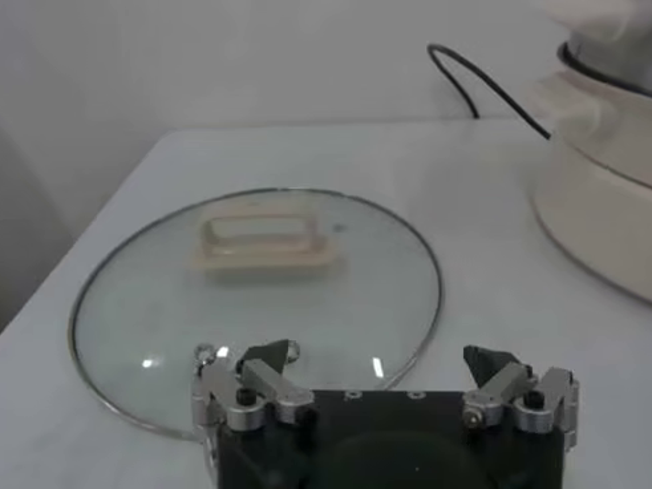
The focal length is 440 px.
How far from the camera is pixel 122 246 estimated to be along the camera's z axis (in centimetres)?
39.9

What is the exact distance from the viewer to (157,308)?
0.328 meters

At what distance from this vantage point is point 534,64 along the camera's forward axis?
58.9 centimetres

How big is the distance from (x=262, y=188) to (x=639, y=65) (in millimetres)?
346

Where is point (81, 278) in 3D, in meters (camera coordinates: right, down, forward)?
(-0.200, 0.028, 0.370)

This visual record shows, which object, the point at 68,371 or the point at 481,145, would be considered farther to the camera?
the point at 481,145

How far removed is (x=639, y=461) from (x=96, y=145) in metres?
0.687

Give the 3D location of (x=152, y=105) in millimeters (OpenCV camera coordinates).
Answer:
(-233, -186, 605)

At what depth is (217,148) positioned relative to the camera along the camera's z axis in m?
0.570

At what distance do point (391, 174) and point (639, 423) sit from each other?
0.335 meters

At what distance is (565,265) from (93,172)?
0.626m

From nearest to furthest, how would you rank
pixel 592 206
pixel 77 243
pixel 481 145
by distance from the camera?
pixel 592 206 → pixel 77 243 → pixel 481 145

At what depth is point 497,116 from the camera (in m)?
0.637

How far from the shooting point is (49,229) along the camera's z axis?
70.4 cm

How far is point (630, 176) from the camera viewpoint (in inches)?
11.25

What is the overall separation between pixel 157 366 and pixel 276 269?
4.56 inches

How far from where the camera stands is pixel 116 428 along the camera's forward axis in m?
0.252

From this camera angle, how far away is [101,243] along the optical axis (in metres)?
0.411

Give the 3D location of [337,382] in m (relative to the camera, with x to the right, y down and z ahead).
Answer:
(0.008, 0.085, 0.270)

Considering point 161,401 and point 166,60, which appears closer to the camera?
point 161,401

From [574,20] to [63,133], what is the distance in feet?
2.057

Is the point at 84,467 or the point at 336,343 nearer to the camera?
the point at 84,467

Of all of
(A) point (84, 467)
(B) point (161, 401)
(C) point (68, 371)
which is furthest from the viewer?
(C) point (68, 371)
